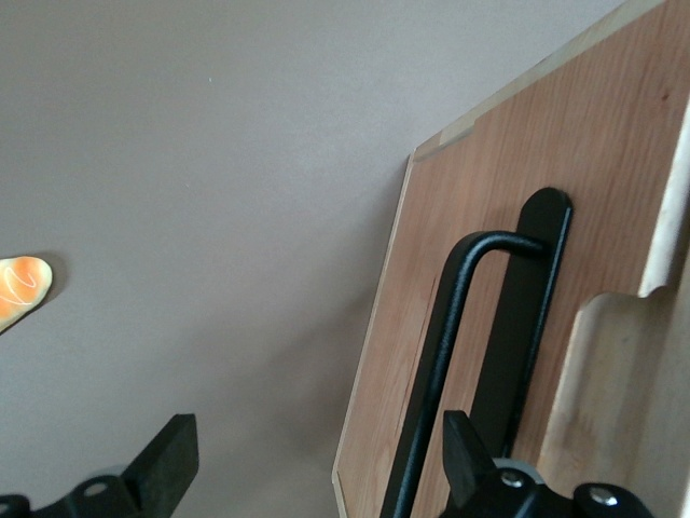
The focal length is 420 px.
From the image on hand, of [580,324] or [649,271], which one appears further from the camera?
[580,324]

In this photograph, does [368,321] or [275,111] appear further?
[368,321]

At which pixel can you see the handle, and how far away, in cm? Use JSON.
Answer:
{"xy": [438, 348], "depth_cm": 14.5}

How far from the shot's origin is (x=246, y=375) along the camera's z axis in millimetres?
390

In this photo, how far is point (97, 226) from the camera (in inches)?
14.15

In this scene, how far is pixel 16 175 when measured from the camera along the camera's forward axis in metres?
0.346

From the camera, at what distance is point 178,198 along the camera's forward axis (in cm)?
36.8

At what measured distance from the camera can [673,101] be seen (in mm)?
120

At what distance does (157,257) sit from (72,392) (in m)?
0.140

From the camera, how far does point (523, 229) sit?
0.170 metres

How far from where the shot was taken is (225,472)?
1.292ft

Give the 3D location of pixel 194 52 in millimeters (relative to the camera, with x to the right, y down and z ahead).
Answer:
(-133, -185, 361)

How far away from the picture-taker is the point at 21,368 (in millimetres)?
358

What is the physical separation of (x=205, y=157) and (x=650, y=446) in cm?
36.1

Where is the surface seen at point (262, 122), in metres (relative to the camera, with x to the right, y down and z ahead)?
(-0.077, -0.128, 0.375)

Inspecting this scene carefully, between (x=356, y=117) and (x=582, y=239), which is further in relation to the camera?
(x=356, y=117)

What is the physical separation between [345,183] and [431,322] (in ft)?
0.848

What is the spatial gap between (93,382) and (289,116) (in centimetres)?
29.5
